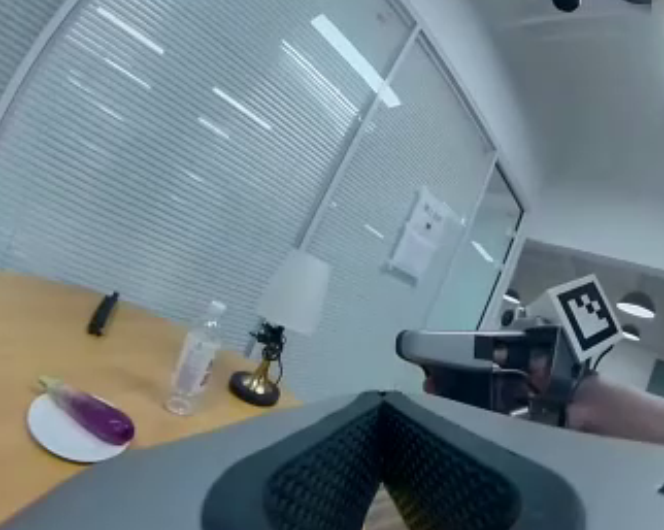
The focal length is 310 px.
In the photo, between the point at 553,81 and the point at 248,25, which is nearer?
the point at 248,25

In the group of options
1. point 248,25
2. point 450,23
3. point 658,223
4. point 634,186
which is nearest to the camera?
point 248,25

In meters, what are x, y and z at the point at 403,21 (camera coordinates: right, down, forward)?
(0.317, -1.194, 1.233)

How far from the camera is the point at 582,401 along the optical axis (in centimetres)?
21.1

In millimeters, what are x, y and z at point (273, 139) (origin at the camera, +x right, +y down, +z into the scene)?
(-226, -462, 1100)

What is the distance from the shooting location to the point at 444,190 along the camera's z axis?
1.732 meters

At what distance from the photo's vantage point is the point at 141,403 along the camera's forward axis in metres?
0.543

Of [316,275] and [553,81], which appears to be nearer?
[316,275]

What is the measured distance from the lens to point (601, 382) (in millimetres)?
207

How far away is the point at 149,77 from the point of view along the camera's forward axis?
0.813 meters

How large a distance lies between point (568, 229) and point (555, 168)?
0.666 m

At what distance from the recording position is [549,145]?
2.216 m

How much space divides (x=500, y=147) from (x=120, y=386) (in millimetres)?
2454

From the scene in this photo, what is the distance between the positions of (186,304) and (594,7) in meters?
2.587

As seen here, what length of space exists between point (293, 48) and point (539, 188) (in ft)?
8.682

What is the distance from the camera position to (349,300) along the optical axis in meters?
1.535

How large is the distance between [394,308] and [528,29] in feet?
6.693

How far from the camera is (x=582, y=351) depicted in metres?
0.195

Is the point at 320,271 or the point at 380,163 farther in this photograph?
the point at 380,163

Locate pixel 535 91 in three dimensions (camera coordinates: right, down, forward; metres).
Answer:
(1.536, -1.332, 1.855)

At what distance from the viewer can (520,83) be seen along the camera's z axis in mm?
1866

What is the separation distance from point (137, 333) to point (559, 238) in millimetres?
2930

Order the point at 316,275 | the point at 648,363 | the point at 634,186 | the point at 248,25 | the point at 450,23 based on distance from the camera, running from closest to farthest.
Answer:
the point at 316,275
the point at 248,25
the point at 450,23
the point at 634,186
the point at 648,363
